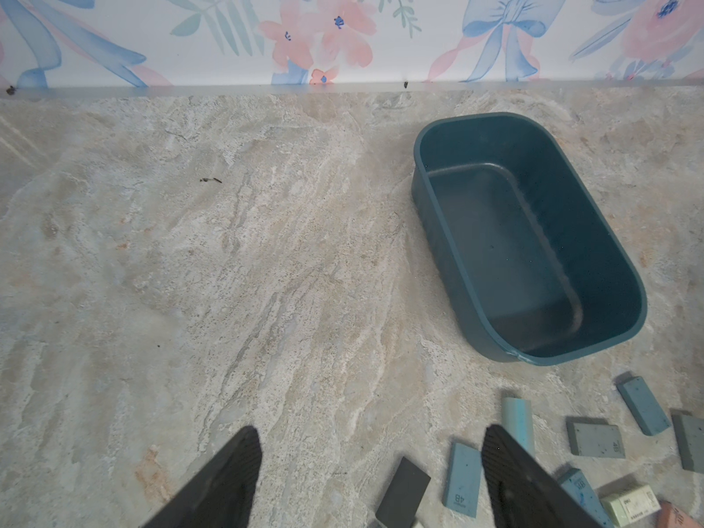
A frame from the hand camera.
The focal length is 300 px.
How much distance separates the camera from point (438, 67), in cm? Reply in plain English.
The range from the camera to point (438, 67) is 44.5 cm.
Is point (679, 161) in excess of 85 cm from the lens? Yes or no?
no
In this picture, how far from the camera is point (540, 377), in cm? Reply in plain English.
Measured from the camera, point (540, 377) is 27.1 cm away.
